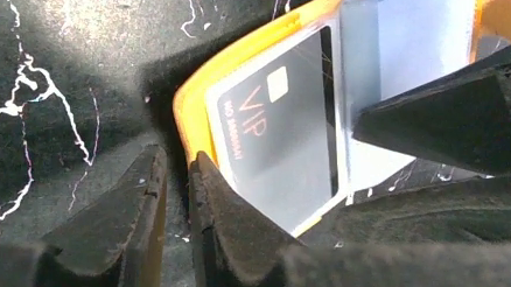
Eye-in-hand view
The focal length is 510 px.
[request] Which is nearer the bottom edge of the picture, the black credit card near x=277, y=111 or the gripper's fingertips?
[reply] the gripper's fingertips
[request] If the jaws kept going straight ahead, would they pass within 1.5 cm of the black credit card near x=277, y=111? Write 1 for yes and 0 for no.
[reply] 0
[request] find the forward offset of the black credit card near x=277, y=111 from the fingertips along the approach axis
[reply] 0.03 m
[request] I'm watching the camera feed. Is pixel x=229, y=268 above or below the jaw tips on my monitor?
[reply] below
